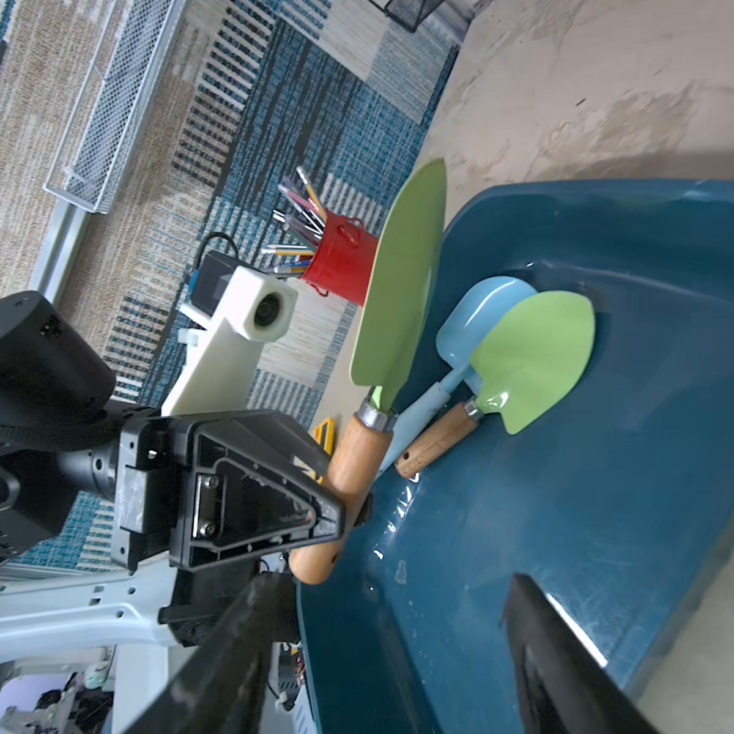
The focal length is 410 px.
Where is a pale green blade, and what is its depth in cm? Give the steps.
Location: (530, 358)
Endpoints: (485, 412), (585, 297)
Size in pixels = sqrt((585 - 485)^2 + (412 - 297)^2) = 152 px
Physical size: about 10.5 cm
Distance from the camera = focal length * physical size / size in pixels = 410 * 10.5 / 152 = 28.3 cm
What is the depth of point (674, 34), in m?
0.287
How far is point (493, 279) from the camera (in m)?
0.324
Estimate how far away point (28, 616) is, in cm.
35.4
